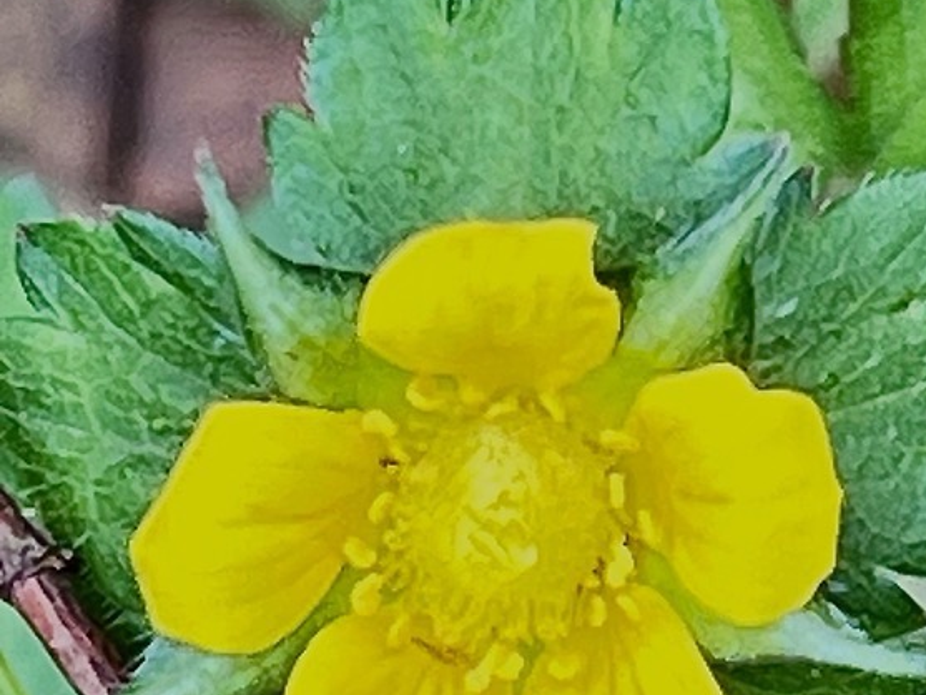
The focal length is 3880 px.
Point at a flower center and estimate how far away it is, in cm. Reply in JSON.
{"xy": [492, 527], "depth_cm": 9.9}
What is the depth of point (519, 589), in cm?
10.0
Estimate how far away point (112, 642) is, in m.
0.10
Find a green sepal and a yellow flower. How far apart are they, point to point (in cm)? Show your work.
Green sepal: at (509, 93), depth ≈ 9.8 cm
Yellow flower: at (496, 557), depth ≈ 9.9 cm
Gap in the image plane ≈ 1.2 cm
Depth gap = 9.9 − 9.8 = 0.1 cm
Total distance = √(gap in the image plane² + depth gap²) = √(1.2² + 0.1²) = 1.2 cm
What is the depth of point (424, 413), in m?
0.10
